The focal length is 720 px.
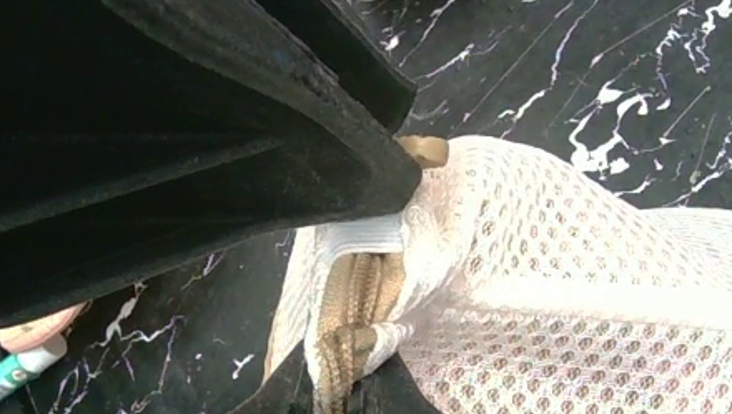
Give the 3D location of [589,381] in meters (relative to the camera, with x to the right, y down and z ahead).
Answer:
(0.046, 0.036, 0.145)

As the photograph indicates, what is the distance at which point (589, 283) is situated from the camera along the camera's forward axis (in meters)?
0.150

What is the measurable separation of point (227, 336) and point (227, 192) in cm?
27.4

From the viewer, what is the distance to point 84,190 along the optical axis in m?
0.090

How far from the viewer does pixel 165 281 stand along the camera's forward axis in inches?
16.26

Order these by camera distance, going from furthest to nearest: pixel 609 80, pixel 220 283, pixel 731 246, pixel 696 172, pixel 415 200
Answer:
pixel 220 283 → pixel 609 80 → pixel 696 172 → pixel 731 246 → pixel 415 200

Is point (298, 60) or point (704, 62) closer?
point (298, 60)

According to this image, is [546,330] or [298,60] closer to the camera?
[298,60]

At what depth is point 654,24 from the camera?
310 mm

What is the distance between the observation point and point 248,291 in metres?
0.376

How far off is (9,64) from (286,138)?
0.036 meters

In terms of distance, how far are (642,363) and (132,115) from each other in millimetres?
112

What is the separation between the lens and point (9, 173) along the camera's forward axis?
0.286ft

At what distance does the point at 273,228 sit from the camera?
12.0 centimetres

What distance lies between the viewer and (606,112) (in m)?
0.307

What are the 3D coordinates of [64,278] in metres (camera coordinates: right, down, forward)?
(-0.044, 0.010, 0.105)

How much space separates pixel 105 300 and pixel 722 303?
0.370m

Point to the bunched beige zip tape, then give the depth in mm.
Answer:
[346, 338], 116 mm
